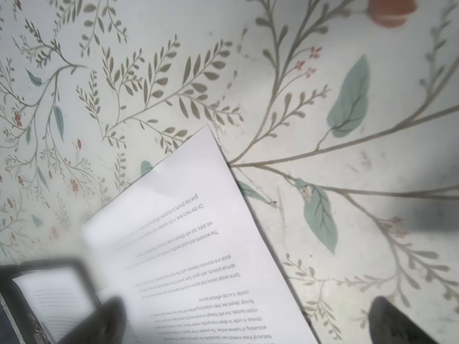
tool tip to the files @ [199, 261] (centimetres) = 10
